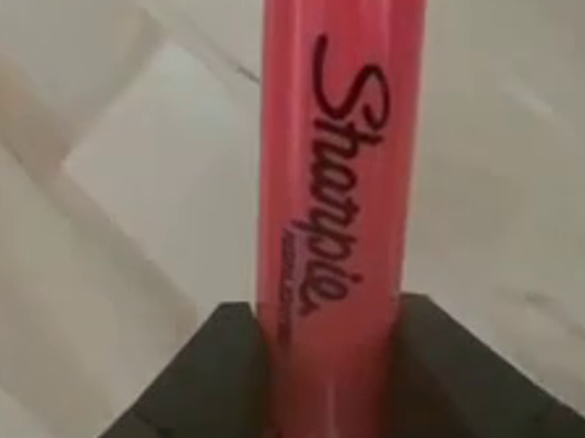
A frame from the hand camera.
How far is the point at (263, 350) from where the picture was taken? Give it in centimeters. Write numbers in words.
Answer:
nine centimetres
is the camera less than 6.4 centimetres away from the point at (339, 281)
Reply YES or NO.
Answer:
NO
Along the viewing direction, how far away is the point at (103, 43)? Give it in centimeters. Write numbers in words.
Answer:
nineteen centimetres
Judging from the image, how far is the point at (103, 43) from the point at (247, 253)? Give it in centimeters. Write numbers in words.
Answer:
six centimetres
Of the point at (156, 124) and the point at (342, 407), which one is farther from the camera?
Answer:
the point at (156, 124)
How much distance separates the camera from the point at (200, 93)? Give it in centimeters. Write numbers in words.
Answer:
eighteen centimetres
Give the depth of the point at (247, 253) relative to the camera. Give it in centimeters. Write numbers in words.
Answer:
nineteen centimetres
